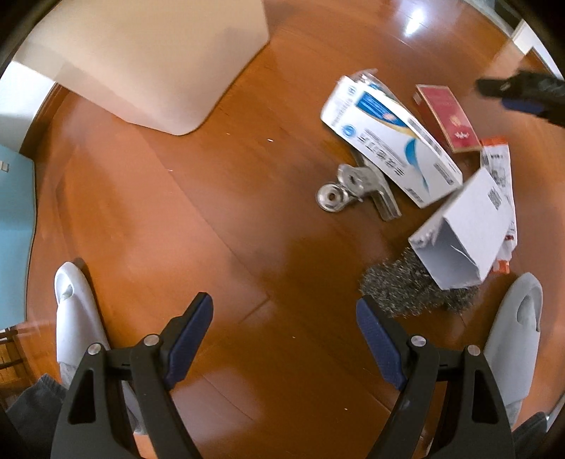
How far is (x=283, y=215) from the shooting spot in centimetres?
20.6

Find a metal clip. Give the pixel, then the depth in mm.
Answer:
(353, 190), 176 mm

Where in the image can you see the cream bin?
(148,59)

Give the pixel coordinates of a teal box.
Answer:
(13, 226)

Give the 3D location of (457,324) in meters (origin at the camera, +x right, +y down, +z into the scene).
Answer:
(0.203, 0.099, 0.173)

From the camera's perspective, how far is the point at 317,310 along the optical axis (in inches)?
7.80

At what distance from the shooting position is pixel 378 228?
19.0cm

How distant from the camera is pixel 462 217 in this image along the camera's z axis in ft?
0.353

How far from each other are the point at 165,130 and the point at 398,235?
0.282m

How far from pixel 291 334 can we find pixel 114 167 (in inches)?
12.94

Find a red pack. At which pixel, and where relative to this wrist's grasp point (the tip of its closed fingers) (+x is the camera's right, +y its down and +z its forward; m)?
(446, 118), offset (0.178, -0.163, 0.023)

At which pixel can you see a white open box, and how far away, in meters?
(463, 232), 0.104 meters

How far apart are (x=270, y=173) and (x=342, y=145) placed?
78 mm

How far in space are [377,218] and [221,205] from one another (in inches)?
6.06

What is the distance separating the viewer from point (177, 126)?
203 millimetres

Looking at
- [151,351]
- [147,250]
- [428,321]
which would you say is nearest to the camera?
[151,351]

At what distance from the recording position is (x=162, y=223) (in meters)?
0.223

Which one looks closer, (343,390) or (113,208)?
(343,390)

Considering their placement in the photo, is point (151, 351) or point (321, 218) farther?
point (321, 218)

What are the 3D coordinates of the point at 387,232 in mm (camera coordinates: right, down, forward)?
(101, -5, 188)

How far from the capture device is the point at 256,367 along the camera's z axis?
0.204 meters

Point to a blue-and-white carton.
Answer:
[392, 141]

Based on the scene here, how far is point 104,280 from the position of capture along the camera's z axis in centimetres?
23.5
